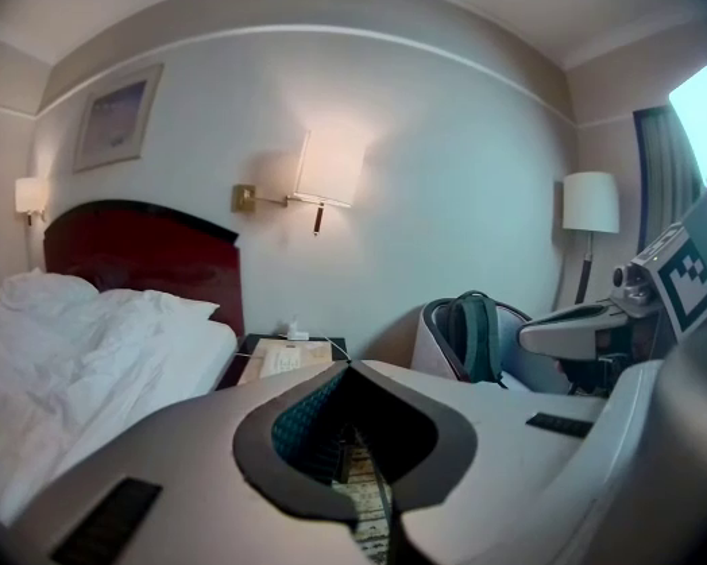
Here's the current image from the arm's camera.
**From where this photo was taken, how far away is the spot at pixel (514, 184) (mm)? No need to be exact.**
1017

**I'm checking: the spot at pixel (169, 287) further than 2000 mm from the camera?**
no

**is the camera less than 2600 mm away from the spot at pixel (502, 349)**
yes

